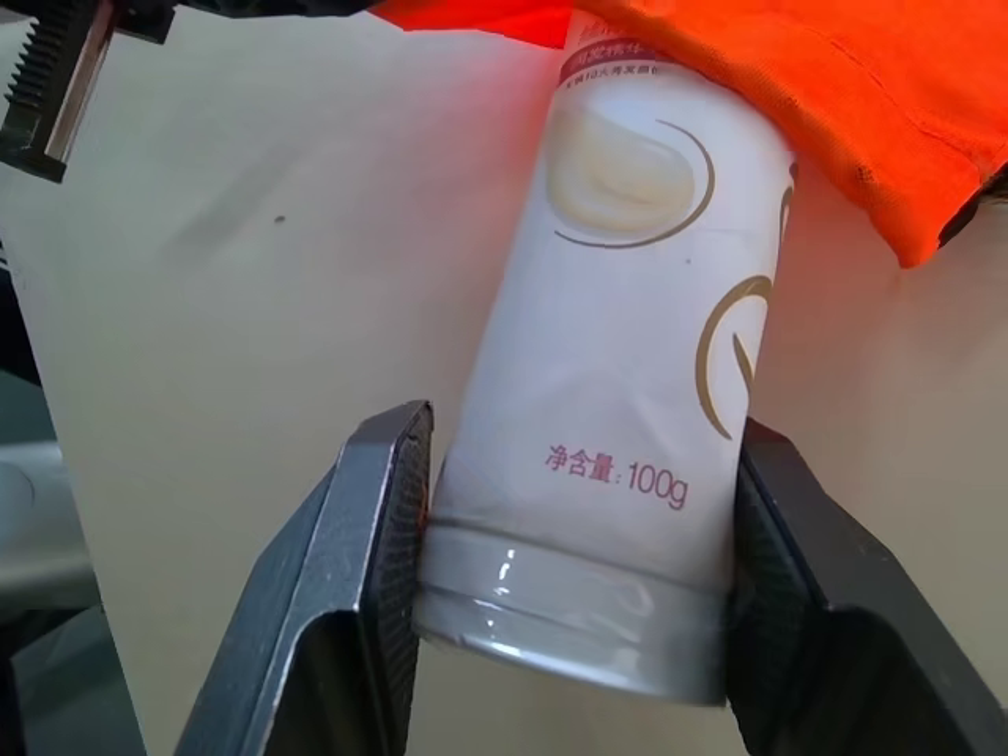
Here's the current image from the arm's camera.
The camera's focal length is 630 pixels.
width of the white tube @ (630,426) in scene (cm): 3.6
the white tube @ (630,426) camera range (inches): 2.9
